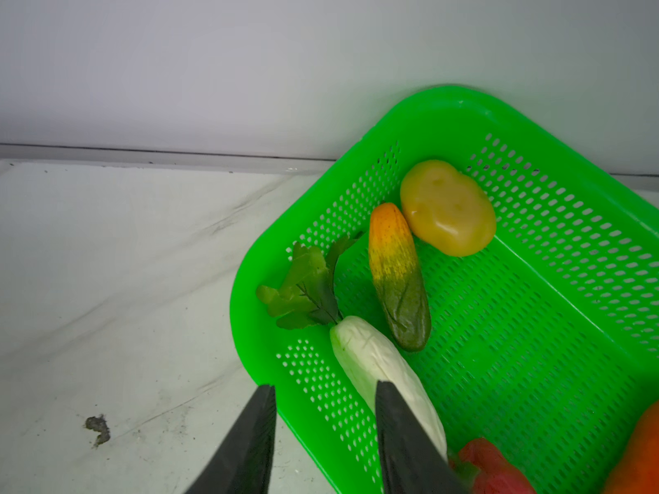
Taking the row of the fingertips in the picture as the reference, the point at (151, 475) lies below it.
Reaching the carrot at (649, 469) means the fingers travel 245 mm to the right, 149 mm down and 48 mm forward.
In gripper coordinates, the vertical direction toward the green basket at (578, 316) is down.
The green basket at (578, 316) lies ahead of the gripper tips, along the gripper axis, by 136 mm.
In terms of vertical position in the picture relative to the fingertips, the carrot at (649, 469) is further down.
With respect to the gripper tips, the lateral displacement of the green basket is 242 mm to the right.
